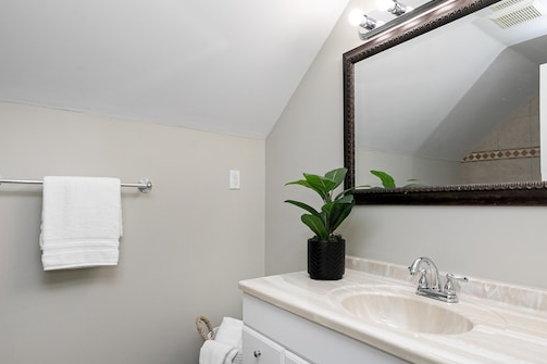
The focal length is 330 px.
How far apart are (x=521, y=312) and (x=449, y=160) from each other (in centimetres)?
54

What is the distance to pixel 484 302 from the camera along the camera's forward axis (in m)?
0.98

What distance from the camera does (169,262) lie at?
1.81 metres

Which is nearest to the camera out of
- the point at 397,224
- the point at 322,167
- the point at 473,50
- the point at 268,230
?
the point at 473,50

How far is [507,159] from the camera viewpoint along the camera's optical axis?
990 millimetres

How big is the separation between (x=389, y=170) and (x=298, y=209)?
65 centimetres

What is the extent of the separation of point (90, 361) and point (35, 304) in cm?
37

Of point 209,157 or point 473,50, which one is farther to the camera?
point 209,157

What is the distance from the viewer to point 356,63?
5.08ft

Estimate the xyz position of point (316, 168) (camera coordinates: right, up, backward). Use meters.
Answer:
(0.24, 0.07, -1.76)

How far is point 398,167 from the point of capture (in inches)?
52.6

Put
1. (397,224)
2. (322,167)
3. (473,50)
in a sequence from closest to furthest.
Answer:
(473,50) → (397,224) → (322,167)

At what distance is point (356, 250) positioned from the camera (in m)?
1.50

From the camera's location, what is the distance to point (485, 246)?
1.03 meters

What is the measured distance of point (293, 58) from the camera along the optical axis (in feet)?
5.86

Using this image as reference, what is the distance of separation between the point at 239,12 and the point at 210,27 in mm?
151

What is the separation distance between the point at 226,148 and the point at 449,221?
1.34m

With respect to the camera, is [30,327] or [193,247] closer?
[30,327]

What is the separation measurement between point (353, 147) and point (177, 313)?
131 centimetres

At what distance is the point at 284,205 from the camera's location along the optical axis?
198 centimetres

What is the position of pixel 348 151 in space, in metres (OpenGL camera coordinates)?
(0.36, 0.14, -1.54)

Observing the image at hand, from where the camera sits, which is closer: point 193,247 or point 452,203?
point 452,203

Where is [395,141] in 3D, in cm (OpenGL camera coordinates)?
(52, 17, -138)
